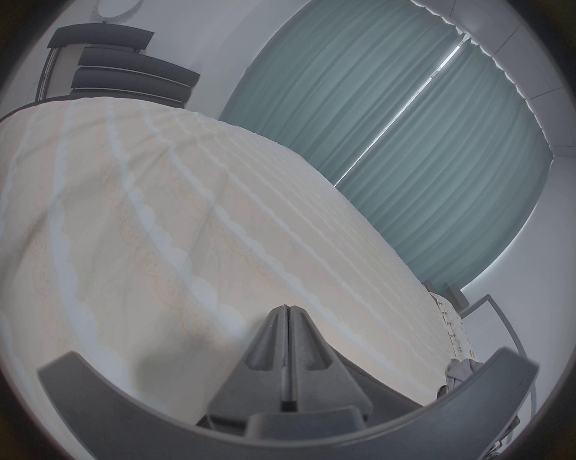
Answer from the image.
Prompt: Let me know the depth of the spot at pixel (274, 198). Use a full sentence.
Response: The depth at the spot at pixel (274, 198) is 28.2 cm.

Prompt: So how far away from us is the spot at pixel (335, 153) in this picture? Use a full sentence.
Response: The distance from the camera to the spot at pixel (335, 153) is 125.0 cm.

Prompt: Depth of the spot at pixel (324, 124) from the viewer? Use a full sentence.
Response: The photo places the spot at pixel (324, 124) at a depth of 121.3 cm.

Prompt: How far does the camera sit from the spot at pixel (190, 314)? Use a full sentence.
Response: The distance from the camera to the spot at pixel (190, 314) is 8.4 cm.

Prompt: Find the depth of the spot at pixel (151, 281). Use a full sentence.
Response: The camera sees the spot at pixel (151, 281) at a depth of 7.9 cm.

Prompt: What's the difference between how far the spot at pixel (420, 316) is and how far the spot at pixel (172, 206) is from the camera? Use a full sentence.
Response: Compared with the spot at pixel (172, 206), the spot at pixel (420, 316) is farther from the lens by 27.1 cm.

